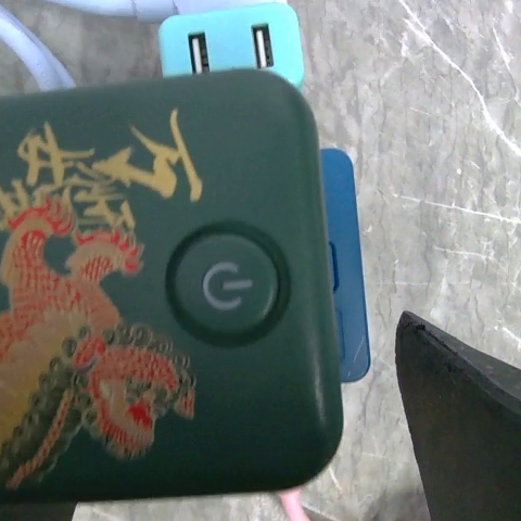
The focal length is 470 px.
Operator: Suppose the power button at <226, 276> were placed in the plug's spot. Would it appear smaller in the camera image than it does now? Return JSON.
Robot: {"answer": "yes"}
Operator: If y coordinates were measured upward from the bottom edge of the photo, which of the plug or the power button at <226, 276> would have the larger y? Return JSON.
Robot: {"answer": "the plug"}
